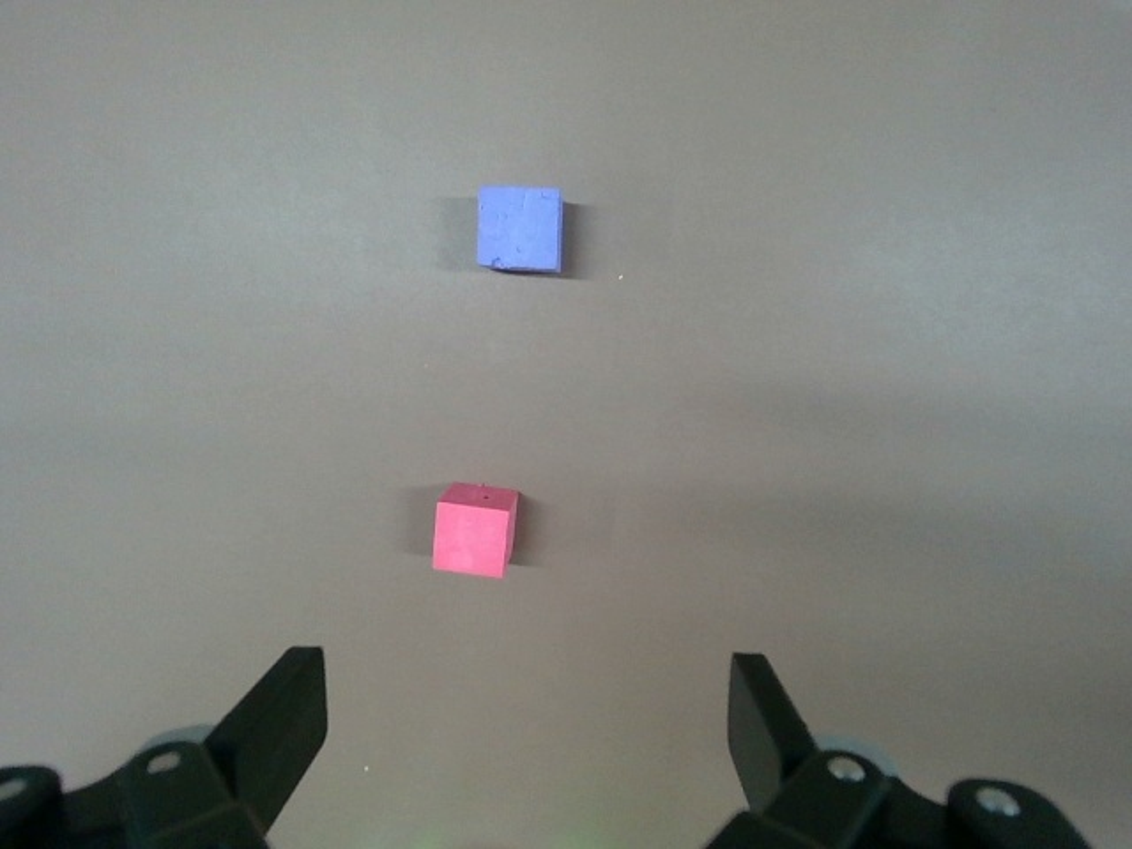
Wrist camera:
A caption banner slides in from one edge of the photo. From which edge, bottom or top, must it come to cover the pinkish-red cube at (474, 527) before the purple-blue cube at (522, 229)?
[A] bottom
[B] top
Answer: [A] bottom
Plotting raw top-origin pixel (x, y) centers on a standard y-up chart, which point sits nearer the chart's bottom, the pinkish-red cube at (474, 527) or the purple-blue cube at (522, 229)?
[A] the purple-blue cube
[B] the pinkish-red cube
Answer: [A] the purple-blue cube
